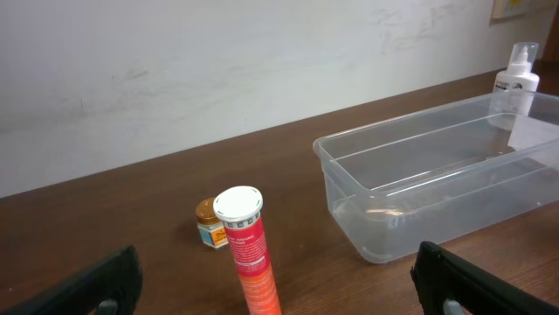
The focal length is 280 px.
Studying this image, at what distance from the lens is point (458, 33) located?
720 mm

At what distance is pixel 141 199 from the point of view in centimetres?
46.8

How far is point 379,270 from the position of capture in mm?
288

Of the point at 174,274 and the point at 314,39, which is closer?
the point at 174,274

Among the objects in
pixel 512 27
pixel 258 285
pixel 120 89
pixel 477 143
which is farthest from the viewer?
pixel 512 27

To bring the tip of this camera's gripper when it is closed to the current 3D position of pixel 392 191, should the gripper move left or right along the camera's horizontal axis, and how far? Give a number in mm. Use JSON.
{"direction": "right", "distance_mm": 97}

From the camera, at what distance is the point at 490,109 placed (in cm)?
39.7

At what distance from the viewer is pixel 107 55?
0.501 metres

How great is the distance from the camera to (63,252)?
38.1cm

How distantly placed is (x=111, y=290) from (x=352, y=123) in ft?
1.903

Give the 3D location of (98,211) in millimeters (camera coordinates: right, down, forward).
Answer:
(-296, 86, 458)

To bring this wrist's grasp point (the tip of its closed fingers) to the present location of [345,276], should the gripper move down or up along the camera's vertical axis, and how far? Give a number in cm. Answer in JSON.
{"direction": "down", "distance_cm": 8.7}

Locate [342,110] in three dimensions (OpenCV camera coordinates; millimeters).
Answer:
(151, -115, 687)

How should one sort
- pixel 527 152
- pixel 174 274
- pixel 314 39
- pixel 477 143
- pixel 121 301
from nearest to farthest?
pixel 121 301 → pixel 527 152 → pixel 174 274 → pixel 477 143 → pixel 314 39

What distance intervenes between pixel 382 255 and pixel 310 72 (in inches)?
18.11

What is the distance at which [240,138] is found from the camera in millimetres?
630

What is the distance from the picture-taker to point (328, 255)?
31.5cm

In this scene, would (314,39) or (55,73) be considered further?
(314,39)

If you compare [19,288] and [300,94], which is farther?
[300,94]

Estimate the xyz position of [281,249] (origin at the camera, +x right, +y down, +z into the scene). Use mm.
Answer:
(2, 107, 331)

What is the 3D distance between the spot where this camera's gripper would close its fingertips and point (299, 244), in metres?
0.250

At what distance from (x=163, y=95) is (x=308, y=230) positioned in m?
0.398

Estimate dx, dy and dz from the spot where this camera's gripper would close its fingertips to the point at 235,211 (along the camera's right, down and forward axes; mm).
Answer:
(-27, -1, 81)

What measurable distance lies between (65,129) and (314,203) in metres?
0.484

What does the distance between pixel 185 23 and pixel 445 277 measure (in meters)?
0.567

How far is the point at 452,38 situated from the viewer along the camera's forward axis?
0.722 meters

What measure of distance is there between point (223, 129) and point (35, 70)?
0.338m
